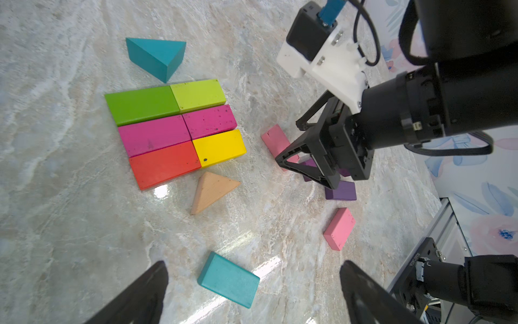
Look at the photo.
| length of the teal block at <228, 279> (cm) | 6.3 |
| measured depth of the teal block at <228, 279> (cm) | 18.6 |
